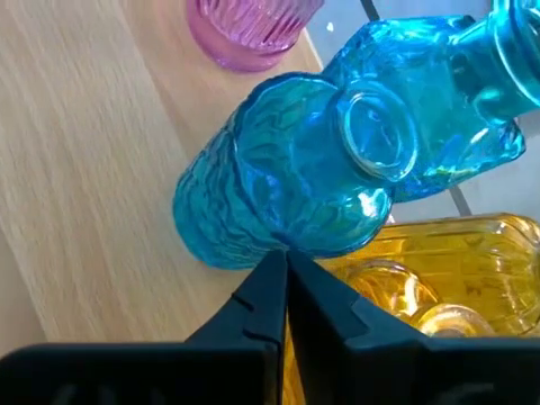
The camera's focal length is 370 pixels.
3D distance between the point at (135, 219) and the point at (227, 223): 59 mm
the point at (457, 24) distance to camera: 135 mm
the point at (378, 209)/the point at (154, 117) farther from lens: The point at (154, 117)
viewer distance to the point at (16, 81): 158 mm
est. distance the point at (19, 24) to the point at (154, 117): 73 mm
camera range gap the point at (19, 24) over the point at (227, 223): 28 mm
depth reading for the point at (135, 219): 169 mm
